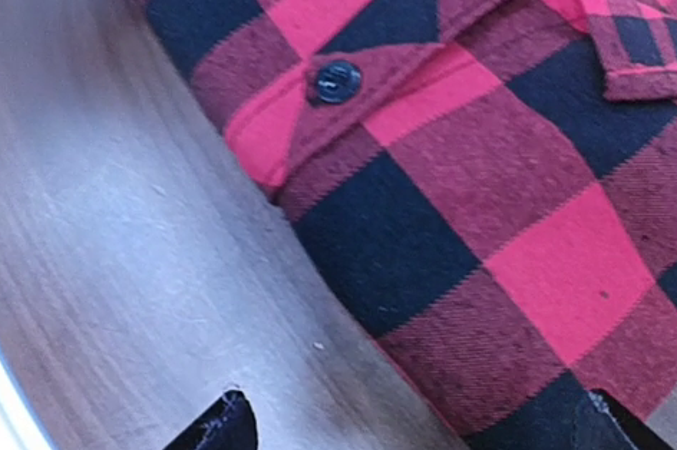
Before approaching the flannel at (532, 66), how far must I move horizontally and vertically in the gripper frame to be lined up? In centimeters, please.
The gripper should go 4 centimeters right and 6 centimeters up.

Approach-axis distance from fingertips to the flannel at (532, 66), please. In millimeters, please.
It's 76 millimeters.

